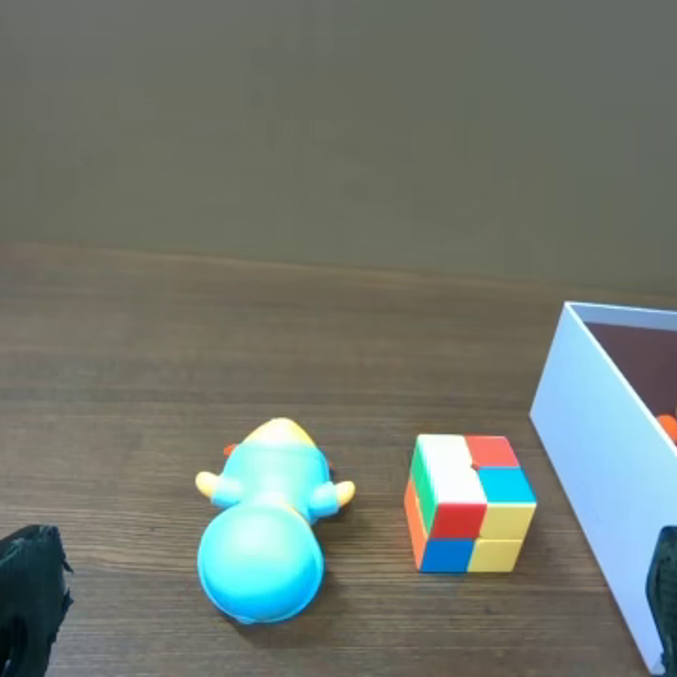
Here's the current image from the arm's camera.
Give the fingertip-relative position of the blue duck toy, gripper frame. A rough figure will do. Don't use digits.
Left four centimetres, down twelve centimetres, forward eleven centimetres
With 7 centimetres more along my pointing direction, would I still be short of the colour cube @ 469,499?
Yes
Looking at the gripper, is the colour cube @ 469,499 off to its left or its right?
Right
